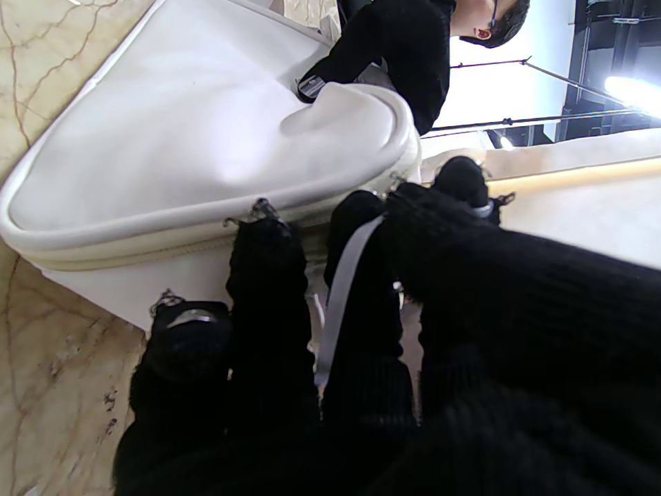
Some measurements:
Q: Can you tell how far point (37, 38) is from the camera? (Unit: centimetres)
A: 15.8
Q: Given point (89, 349) and point (208, 343), return the one closer to the camera.
A: point (208, 343)
Q: Tell which is farther away: point (224, 213) or point (118, 370).
A: point (118, 370)
Q: How far does point (233, 372) lie from the point of view of this shot? (Unit: centimetres)
A: 9.7
Q: What's the distance to point (345, 276) from the camera position? (Unit: centimetres)
A: 9.9
